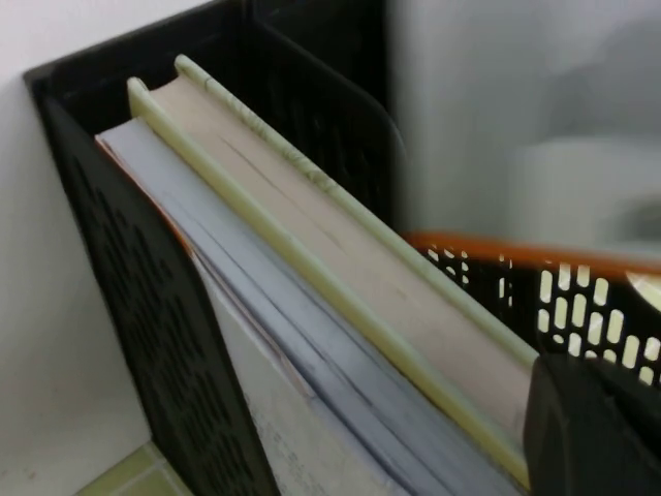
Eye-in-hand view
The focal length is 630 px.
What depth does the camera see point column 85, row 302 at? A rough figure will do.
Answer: 35cm
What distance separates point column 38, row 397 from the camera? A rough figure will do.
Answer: 37cm
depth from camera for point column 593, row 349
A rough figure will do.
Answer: 40cm
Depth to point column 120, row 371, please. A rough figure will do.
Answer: 41cm
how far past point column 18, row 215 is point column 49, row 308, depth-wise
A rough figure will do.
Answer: 5cm
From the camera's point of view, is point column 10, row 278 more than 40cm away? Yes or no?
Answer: No
